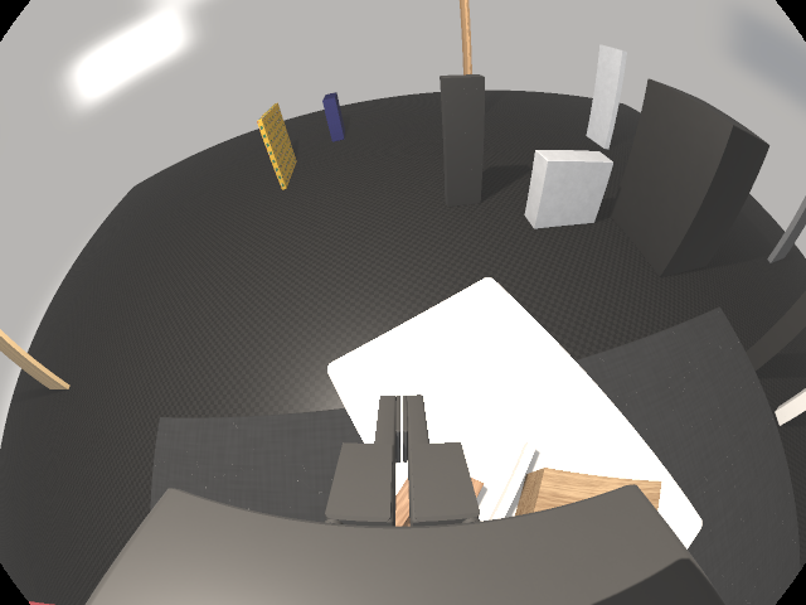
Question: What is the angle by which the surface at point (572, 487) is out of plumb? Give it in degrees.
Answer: 90

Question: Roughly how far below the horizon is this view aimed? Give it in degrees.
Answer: 52

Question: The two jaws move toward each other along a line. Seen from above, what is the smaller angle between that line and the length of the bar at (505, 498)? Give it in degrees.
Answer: 59

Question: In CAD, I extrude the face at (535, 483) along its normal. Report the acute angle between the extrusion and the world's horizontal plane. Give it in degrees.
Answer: 1

